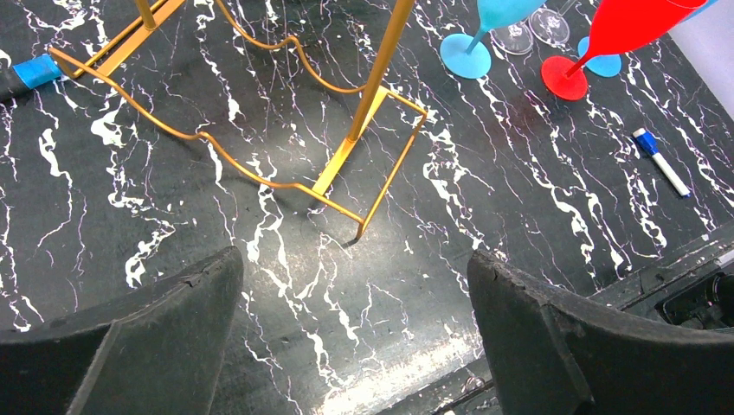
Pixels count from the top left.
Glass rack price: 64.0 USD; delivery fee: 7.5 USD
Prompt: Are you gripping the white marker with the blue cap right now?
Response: No, the marker is lying on the dark surface, away from your fingers.

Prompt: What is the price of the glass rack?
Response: The glass rack costs 64.0 USD.

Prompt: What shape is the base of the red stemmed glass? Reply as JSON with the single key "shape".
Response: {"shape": "round"}

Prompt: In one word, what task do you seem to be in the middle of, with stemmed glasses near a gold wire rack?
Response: Organizing

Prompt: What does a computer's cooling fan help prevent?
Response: It helps prevent the computer's components from overheating.

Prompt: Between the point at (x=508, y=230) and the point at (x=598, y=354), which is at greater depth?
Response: The point at (x=508, y=230)

